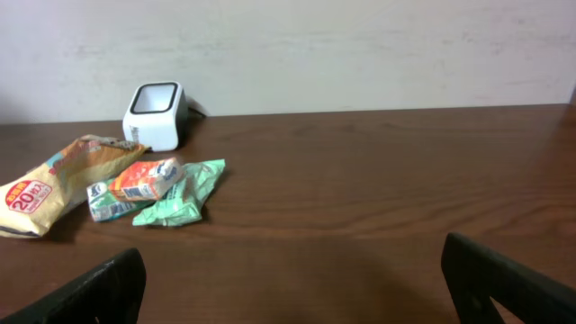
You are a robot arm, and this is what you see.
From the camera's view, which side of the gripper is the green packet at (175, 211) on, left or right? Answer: left
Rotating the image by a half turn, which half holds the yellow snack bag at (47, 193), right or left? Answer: right
